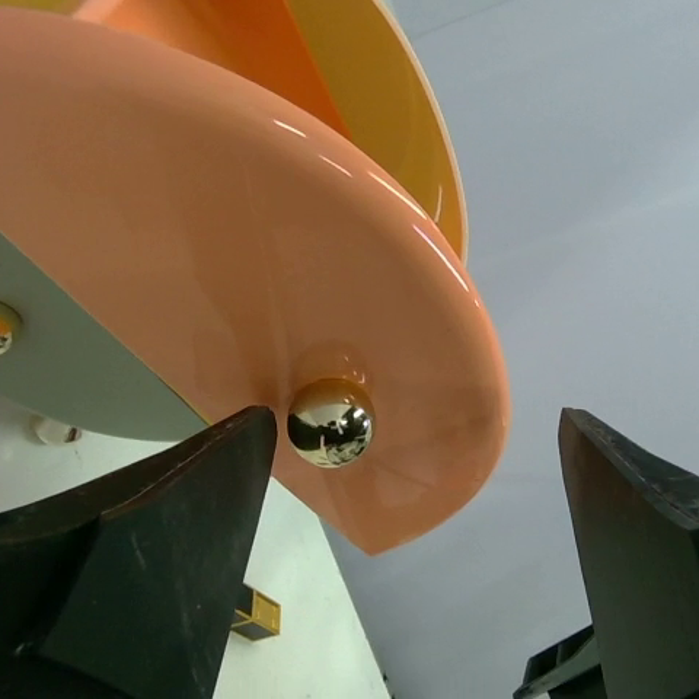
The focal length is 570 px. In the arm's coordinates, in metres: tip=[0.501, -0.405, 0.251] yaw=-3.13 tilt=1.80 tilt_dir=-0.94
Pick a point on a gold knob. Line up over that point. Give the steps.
Gold knob: pixel (331, 423)
Going straight down, the gripper lands at: (414, 419)
Offset right in the image ≈ -0.009 m
Offset up in the image ≈ -0.008 m
Image right, in the arm's axes = (cos(yaw), sin(yaw)) = (cos(-3.13), sin(-3.13)) = (-1.000, -0.012)
Image up, in the arm's axes = (-sin(yaw), cos(yaw)) = (0.012, -1.000)
Move = offset right × image right + offset up × image up = -0.009 × (-1.000, -0.012) + (-0.008) × (0.012, -1.000) = (0.009, 0.008) m
Target = tip + move = (0.501, -0.405) + (0.009, 0.008) = (0.510, -0.397) m
Distance to move = √(0.009² + 0.008²) = 0.012 m
Lined up before moving (within 0.02 m)? 0.012 < 0.02, so yes
